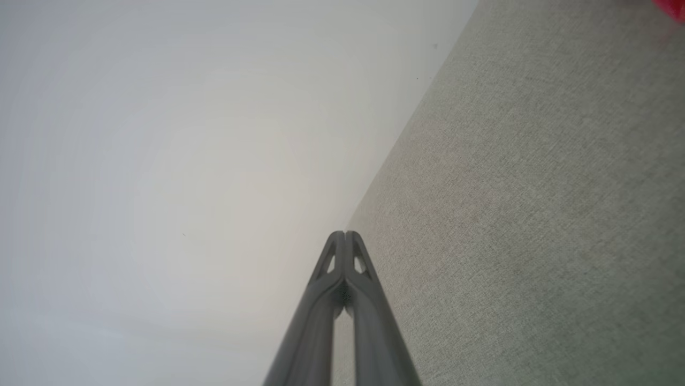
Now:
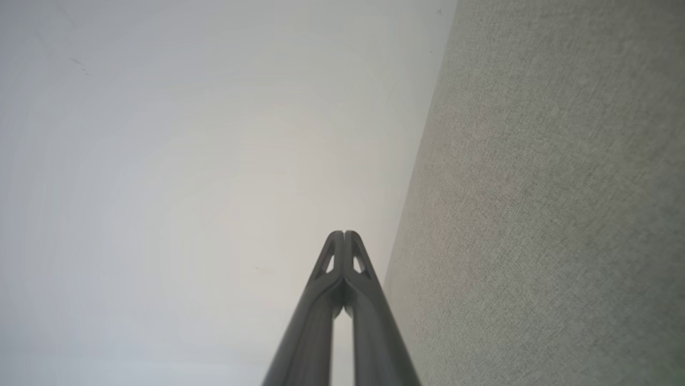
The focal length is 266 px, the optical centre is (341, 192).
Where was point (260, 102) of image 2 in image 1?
[242, 66]
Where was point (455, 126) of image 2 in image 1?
[426, 148]
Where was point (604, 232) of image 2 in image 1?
[531, 264]
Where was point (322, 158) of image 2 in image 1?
[289, 143]
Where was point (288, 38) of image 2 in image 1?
[290, 14]
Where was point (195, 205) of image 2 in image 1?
[136, 152]
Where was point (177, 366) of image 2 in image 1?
[63, 323]
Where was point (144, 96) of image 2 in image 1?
[114, 17]
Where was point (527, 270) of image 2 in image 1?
[459, 285]
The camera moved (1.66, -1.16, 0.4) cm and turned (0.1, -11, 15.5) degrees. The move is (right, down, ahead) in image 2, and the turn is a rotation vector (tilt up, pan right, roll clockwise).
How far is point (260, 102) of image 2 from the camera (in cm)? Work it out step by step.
In image 1: (242, 66)
Lens distortion: small
Without the rotation = (242, 66) rotated by (-0.1, 11, -15.5) degrees = (269, 97)
Shift in x = 269 - 260 = 9 px, too small to triangulate
Depth by eye ~ 54.2 cm
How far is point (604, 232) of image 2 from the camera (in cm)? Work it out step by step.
In image 1: (531, 264)
Lens distortion: too large to triangulate
Depth by eye ~ 11.8 cm
